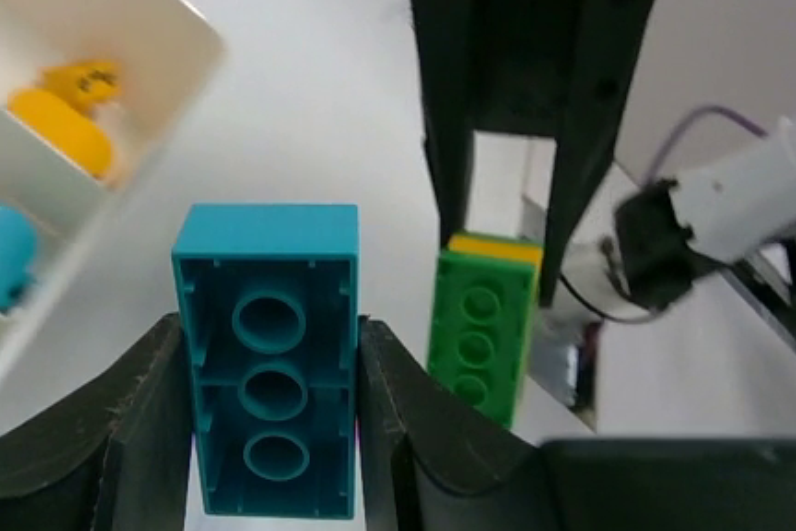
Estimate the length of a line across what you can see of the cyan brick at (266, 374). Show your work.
Actual span ≈ 6.5 cm
Edge pixels: (266, 203), (266, 517)
Span in pixels = 517 − 203 = 314 px
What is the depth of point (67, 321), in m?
0.39
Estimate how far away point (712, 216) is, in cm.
53.2
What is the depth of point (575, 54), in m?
0.24
